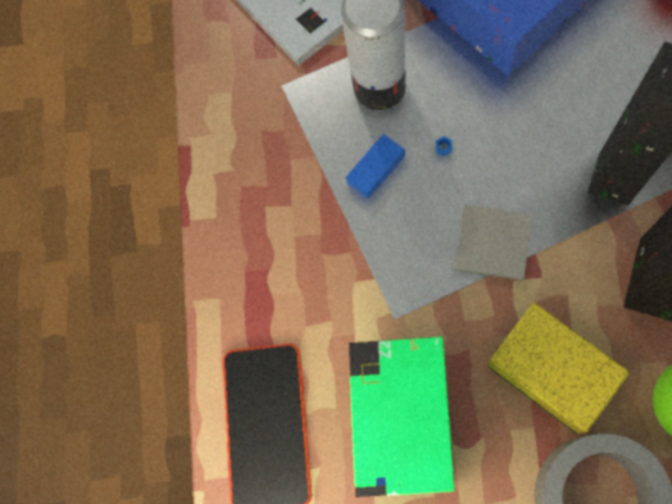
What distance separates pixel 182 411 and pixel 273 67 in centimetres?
96.2

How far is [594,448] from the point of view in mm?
568

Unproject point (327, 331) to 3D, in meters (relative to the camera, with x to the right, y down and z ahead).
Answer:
(-0.007, 0.075, 0.671)

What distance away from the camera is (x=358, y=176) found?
695 millimetres

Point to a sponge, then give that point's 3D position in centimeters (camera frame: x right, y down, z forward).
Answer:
(558, 369), at (19.3, 10.2, 60.3)

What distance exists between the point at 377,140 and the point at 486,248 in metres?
0.15

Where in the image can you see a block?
[376, 166]

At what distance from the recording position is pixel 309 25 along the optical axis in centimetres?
75.6

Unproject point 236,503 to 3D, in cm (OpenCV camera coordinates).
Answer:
(-8.7, 22.0, 62.5)

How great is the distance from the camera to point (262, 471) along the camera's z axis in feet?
2.07

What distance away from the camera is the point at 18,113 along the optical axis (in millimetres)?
1773

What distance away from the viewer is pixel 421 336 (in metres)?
0.66

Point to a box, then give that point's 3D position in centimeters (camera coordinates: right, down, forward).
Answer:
[654, 121], at (24.1, -9.9, 53.0)

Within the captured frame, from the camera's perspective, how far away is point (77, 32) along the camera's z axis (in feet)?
5.98

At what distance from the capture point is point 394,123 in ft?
2.38
